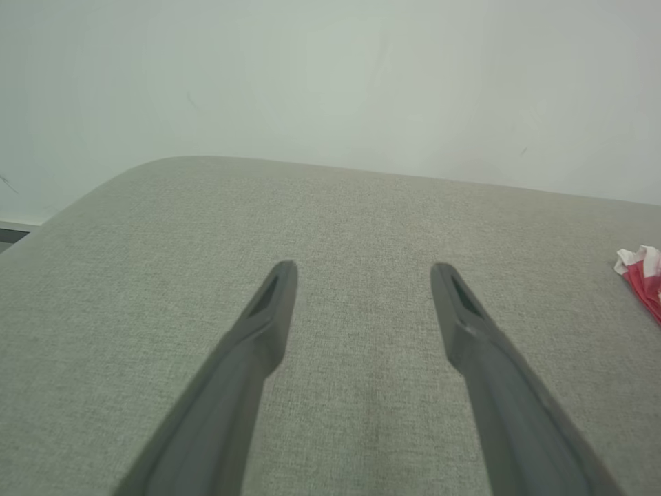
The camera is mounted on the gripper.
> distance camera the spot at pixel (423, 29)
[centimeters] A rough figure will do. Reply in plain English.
The range from the camera to the spot at pixel (423, 29) is 50 cm.
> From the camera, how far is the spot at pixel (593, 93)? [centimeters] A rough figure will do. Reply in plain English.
From where the picture was taken, the spot at pixel (593, 93) is about 51 cm away.
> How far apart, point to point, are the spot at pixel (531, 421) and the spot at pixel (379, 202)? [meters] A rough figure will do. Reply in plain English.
In the real scene, the spot at pixel (531, 421) and the spot at pixel (379, 202) are separated by 0.30 m, point to point.
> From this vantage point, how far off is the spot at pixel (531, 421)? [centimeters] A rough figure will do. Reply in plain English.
The spot at pixel (531, 421) appears at a camera distance of 6 cm.
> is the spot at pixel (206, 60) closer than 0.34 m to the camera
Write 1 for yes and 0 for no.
0
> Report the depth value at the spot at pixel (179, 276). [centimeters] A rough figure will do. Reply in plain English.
In this image, the depth of the spot at pixel (179, 276) is roughly 25 cm.
